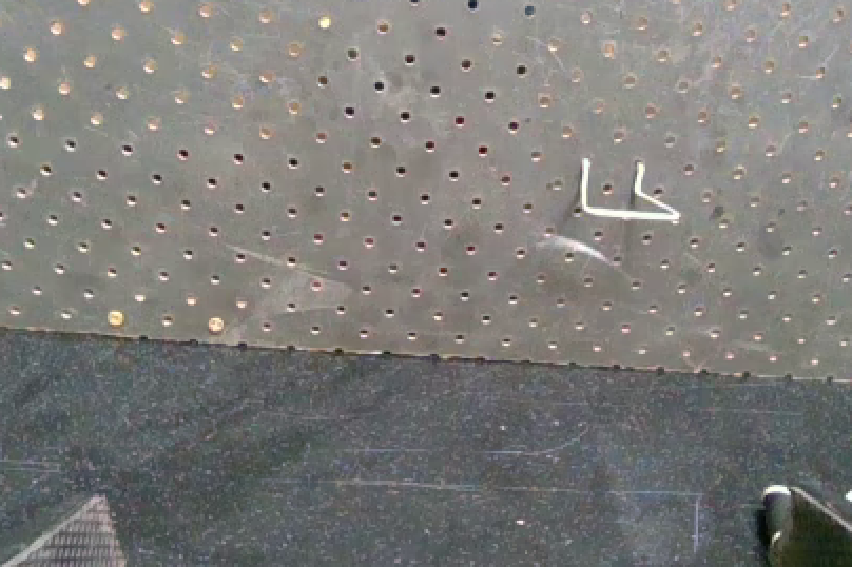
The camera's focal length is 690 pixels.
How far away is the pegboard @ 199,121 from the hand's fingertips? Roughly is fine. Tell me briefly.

Straight-line range from the fingertips to the pegboard @ 199,121: 11 inches.

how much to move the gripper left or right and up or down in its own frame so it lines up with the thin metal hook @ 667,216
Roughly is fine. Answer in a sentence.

Aligning the claw with the thin metal hook @ 667,216 in the gripper frame takes 4 inches right and 2 inches down.

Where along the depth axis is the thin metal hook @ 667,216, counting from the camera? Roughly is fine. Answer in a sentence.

Measured from the camera, the thin metal hook @ 667,216 is 13 inches away.

